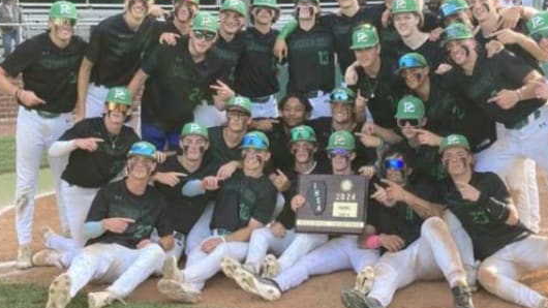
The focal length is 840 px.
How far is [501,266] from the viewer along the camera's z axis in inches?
240

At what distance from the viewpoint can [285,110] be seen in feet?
24.6

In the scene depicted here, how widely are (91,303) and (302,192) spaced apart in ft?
6.08

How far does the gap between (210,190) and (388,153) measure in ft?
4.92

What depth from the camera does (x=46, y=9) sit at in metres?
24.8

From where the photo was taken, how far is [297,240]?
21.5 feet

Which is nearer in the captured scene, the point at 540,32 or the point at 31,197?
the point at 540,32

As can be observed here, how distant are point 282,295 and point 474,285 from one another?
1411 millimetres

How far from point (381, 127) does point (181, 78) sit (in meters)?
1.84

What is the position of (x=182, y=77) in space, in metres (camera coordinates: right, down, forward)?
(-0.82, -0.69, 7.53)

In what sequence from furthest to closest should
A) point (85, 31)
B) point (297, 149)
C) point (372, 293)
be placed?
point (85, 31) > point (297, 149) > point (372, 293)

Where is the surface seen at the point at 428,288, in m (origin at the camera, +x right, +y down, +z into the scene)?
(1.16, 1.01, 6.27)

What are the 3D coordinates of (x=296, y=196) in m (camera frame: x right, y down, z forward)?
(0.18, 0.34, 6.66)

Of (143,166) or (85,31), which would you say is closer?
(143,166)

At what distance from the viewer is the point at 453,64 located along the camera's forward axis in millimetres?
6564

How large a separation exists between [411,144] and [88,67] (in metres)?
2.86

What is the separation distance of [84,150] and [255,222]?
1560mm

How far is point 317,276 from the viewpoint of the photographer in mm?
6566

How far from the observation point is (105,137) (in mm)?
7016

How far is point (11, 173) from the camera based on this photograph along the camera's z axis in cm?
1255

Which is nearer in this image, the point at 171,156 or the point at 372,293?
the point at 372,293

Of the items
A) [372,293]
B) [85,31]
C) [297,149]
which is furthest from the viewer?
[85,31]

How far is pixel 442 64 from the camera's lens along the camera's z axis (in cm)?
678
